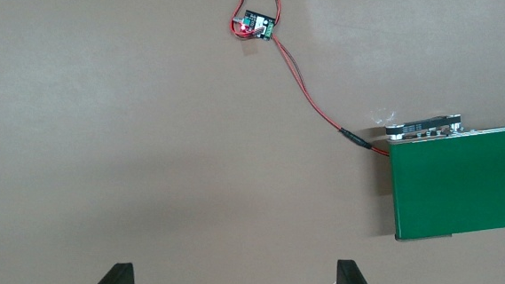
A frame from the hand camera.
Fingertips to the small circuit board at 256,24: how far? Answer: I estimate 44.7cm.
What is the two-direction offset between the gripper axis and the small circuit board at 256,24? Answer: Shift 0.6cm right and 20.9cm up.
